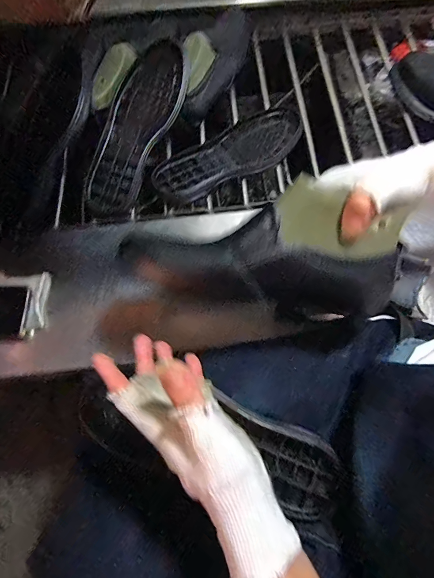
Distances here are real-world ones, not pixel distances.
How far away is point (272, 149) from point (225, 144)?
0.084 metres

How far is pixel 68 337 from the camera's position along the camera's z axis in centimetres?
46.8

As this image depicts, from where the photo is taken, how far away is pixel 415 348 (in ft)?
1.254

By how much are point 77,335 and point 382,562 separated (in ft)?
1.352

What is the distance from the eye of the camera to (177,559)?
39.5 centimetres

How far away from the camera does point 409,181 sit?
32.3cm

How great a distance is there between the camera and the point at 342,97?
76.2 centimetres

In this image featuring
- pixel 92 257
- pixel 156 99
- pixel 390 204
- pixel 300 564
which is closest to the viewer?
pixel 300 564

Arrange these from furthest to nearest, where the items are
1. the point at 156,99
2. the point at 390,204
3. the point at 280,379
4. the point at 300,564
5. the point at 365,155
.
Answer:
the point at 365,155
the point at 156,99
the point at 280,379
the point at 390,204
the point at 300,564

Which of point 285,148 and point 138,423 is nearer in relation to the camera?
point 138,423

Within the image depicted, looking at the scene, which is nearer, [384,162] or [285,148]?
[384,162]

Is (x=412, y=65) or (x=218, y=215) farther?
(x=412, y=65)

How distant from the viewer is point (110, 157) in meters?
0.567

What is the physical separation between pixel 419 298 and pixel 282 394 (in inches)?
9.31

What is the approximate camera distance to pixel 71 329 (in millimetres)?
471

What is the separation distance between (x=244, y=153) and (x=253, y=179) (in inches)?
2.35

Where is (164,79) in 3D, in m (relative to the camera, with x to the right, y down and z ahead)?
(-0.085, -0.339, 0.550)

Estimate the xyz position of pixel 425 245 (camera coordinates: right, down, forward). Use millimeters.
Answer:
(322, -68, 525)

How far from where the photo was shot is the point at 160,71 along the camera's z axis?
1.789 ft

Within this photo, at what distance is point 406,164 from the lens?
0.333 m

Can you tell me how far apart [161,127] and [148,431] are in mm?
489

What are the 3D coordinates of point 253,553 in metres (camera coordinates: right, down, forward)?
(0.026, 0.186, 0.238)

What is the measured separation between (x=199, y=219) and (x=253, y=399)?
29.0cm
